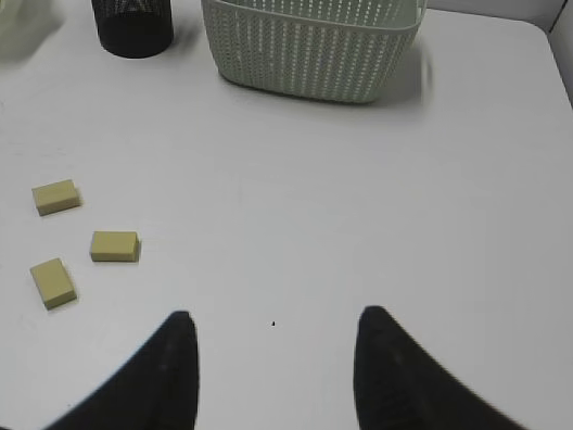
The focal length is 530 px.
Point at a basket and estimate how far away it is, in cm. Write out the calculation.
Location: (320, 49)
Opposite edges: (212, 51), (404, 51)
Apparent span = 404 - 212 = 192 px
Actual span ≈ 17.5 cm
Depth = focal length × actual span / apparent span = 530 × 17.5 / 192 = 48.3 cm
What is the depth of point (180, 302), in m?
0.37
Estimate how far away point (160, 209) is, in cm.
42.2
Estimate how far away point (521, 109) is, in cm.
53.1
